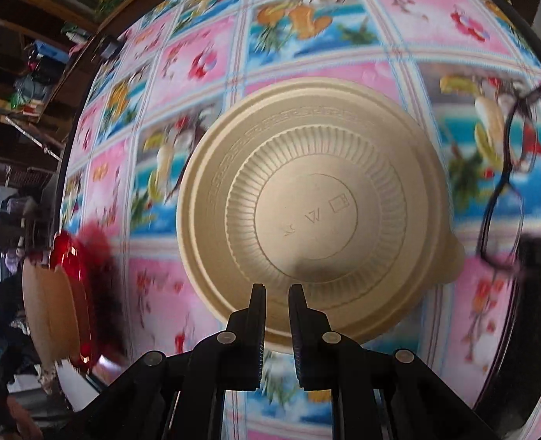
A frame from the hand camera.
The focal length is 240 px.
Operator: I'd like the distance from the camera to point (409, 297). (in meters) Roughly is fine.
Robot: around 0.10m
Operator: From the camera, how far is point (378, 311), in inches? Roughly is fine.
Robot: around 4in
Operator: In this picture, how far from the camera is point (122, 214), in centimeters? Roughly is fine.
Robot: around 24cm
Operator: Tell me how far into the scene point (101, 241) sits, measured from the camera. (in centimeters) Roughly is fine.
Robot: around 26cm
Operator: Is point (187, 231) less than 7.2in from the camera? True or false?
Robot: true
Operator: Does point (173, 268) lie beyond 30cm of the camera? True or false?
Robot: false
